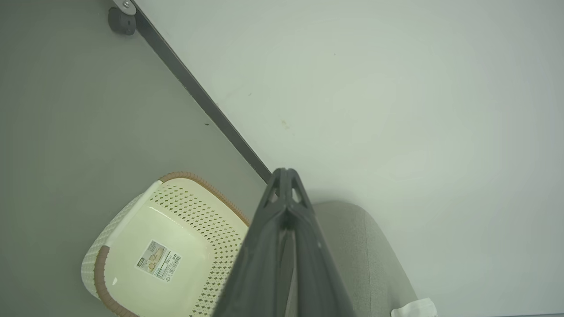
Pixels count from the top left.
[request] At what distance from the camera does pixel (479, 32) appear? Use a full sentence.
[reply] Measured from the camera, pixel (479, 32) is 40.7 cm away.
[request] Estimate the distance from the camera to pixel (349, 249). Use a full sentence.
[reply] The z-distance from the camera to pixel (349, 249) is 59.1 cm.
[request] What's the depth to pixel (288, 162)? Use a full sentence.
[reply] The estimated depth of pixel (288, 162) from the camera is 72.7 cm.
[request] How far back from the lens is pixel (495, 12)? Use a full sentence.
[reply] Relative to the camera, pixel (495, 12) sits at a depth of 38.2 cm.
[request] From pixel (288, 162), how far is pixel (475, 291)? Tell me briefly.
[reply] Straight-line distance, pixel (288, 162) to pixel (475, 291): 112.4 cm.
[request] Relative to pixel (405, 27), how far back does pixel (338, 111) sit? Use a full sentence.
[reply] The depth gap between pixel (405, 27) and the farther pixel (338, 111) is 14.4 cm.
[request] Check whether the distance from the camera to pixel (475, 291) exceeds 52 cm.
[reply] yes
